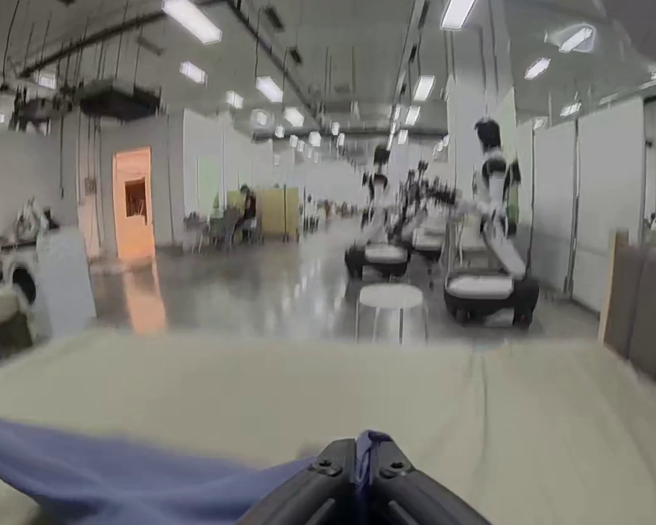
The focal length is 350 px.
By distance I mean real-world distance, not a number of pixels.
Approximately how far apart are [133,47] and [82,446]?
30.509 feet

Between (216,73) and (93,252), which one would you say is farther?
(216,73)

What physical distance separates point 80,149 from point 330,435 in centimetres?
862.4

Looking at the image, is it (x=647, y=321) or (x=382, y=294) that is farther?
(x=382, y=294)

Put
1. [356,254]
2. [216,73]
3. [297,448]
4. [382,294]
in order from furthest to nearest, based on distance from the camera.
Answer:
[216,73] > [356,254] > [382,294] > [297,448]

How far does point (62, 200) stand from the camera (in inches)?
253.45

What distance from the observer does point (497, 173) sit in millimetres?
2225

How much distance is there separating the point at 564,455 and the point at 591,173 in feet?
9.903

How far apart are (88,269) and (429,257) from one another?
14.038ft

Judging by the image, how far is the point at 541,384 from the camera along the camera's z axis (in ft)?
2.337

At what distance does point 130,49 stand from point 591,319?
9882 mm

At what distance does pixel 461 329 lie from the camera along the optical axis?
2.432m

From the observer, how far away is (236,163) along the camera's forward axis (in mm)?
8373

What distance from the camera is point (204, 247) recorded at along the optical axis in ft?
24.140

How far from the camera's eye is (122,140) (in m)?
7.074

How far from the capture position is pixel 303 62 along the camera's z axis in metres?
8.184

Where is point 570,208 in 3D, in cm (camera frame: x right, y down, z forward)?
(236.7, -59.4, 290.7)

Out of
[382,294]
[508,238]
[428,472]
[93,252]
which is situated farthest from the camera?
[93,252]

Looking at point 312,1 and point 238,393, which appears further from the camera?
point 312,1

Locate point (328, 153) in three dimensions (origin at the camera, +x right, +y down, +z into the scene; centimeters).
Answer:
(-2.0, -264.5, 830.8)

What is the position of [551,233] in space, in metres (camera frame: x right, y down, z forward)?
(2.425, -0.375, 3.346)

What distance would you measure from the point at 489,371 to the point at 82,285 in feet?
10.346

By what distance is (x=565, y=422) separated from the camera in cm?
54.4
